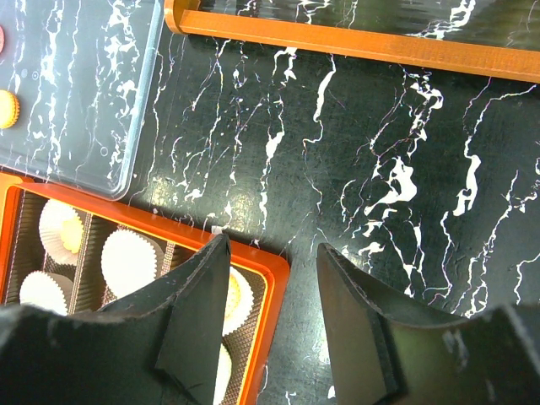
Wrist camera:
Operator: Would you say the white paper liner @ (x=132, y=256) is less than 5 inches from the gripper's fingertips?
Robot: No
